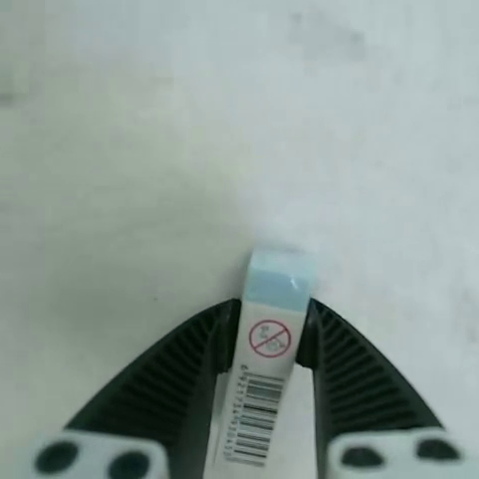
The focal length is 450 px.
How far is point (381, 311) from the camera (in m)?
0.145
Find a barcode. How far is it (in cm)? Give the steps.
Location: (257, 398)
Edge pixels: (234, 415), (274, 423)
Size in the image = sqrt((274 - 234)^2 + (423 - 415)^2) = 41 px
Actual size: about 1.2 cm
Depth = focal length * actual size / size in the image = 450 * 1.2 / 41 = 13.2 cm
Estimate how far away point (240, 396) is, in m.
0.128
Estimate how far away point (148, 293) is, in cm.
14.7
